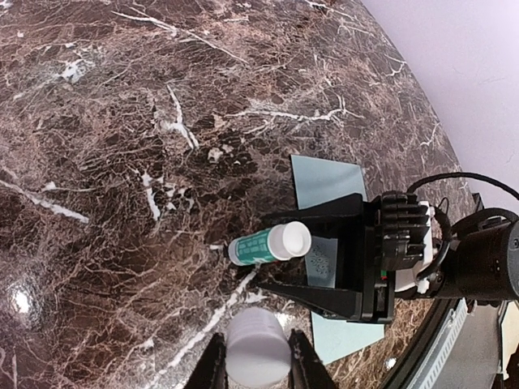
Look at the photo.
> After turning the picture upside down, would the white cylinder seen at column 258, row 360 end up nearer the bottom edge than the white-capped teal tube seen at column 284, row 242?
no
> If the two objects were slid sideways until they lined up along the camera's line of sight, which would be blocked from view, the white-capped teal tube or the white cylinder seen at column 258, row 360?
the white-capped teal tube
